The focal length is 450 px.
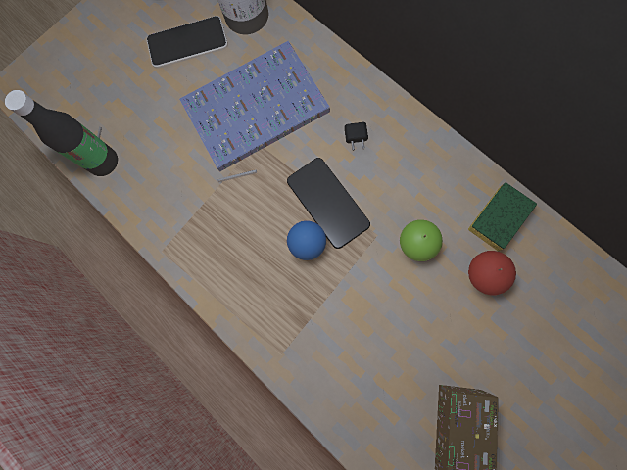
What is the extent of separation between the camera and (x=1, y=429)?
0.654 meters

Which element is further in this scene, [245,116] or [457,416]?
[245,116]

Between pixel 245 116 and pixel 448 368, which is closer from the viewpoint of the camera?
pixel 448 368

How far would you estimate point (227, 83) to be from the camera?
0.839 m

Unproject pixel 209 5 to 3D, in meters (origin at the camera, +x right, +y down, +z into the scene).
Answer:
(-0.209, -0.461, 0.899)

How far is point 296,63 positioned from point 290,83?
4.3 cm

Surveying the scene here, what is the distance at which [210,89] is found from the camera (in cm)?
83.9

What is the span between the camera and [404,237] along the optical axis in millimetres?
730

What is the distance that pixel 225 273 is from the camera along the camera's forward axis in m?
0.784

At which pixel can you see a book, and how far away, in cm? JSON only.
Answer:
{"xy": [255, 106], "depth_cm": 82.7}

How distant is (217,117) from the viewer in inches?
32.54

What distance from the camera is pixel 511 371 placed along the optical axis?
72.4cm

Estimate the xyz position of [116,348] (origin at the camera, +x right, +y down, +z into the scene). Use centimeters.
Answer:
(-52.2, 29.9, 118.6)

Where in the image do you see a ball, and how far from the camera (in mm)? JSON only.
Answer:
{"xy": [307, 240], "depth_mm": 720}

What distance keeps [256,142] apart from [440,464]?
0.605 m

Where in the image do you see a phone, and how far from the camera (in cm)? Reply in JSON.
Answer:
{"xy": [328, 203], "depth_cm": 79.1}

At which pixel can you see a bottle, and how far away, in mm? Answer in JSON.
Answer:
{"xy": [65, 134], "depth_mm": 693}

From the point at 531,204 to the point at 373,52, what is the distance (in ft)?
2.063

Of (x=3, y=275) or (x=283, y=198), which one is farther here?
(x=3, y=275)

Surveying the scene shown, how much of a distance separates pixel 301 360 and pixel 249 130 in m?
0.417

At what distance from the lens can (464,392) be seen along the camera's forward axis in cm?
65.8
